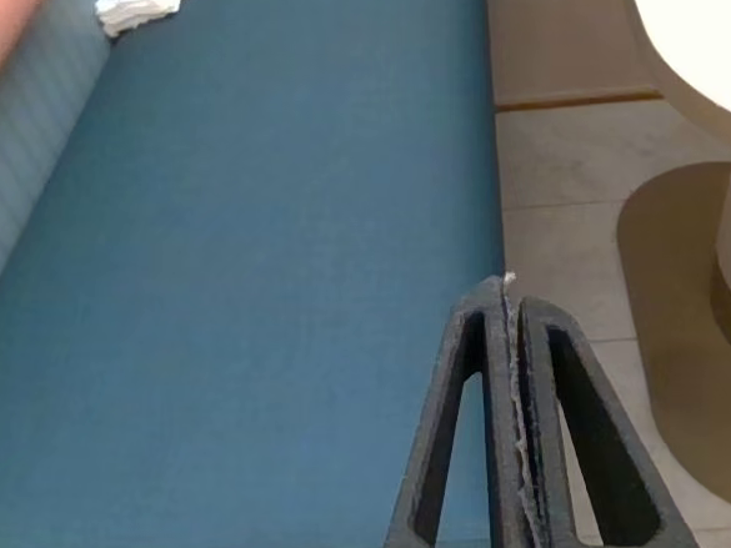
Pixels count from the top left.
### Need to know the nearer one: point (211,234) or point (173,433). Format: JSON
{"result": "point (173,433)"}

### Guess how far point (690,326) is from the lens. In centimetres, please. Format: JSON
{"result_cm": 124.4}

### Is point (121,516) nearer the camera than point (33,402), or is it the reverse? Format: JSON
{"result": "point (121,516)"}

